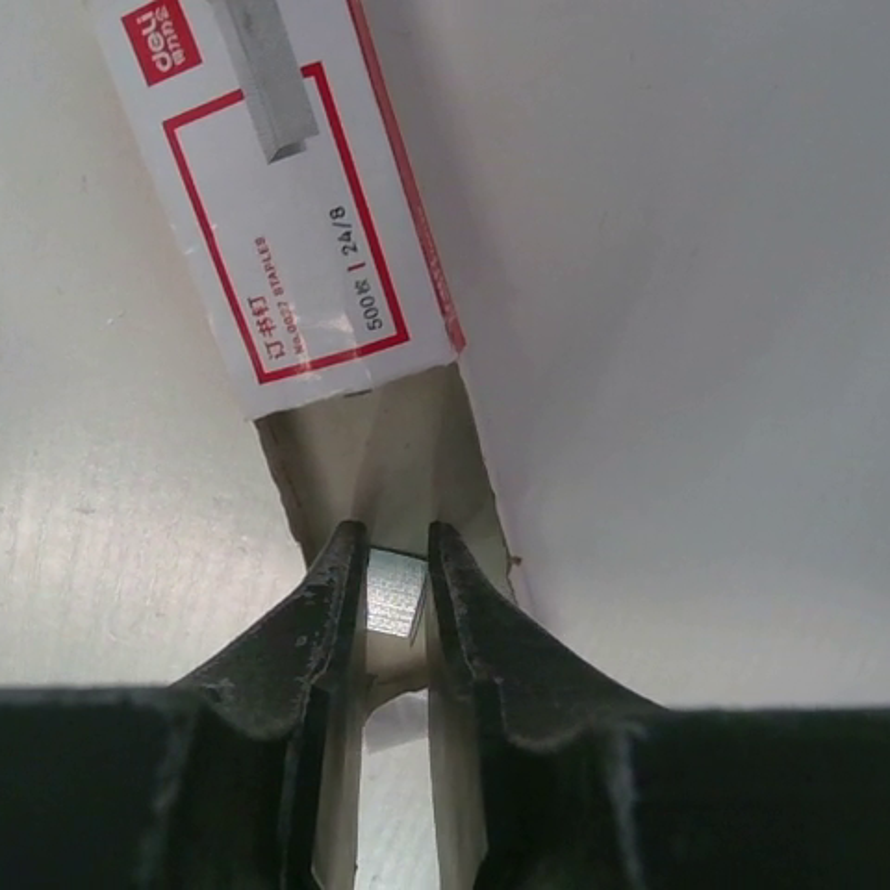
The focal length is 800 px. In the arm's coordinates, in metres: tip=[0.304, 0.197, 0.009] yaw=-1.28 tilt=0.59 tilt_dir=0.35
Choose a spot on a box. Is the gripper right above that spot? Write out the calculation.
Box: at (293, 204)
Going straight down, the gripper lands at: (398, 534)
Offset right in the image ≈ -0.015 m
Offset up in the image ≈ 0.060 m
Image right, in the arm's axes = (cos(yaw), sin(yaw)) = (cos(-1.28), sin(-1.28)) = (0.287, -0.958)
Image up, in the arm's axes = (-sin(yaw), cos(yaw)) = (0.958, 0.287)
Move = offset right * image right + offset up * image up = -0.015 * (0.287, -0.958) + 0.060 * (0.958, 0.287) = (0.053, 0.032) m
Target = tip + move = (0.304, 0.197) + (0.053, 0.032) = (0.357, 0.229) m
Length of the move = sqrt(0.053^2 + 0.032^2) = 0.062 m
Lined up (within 0.02 m)? 0.062 >= 0.02, so no
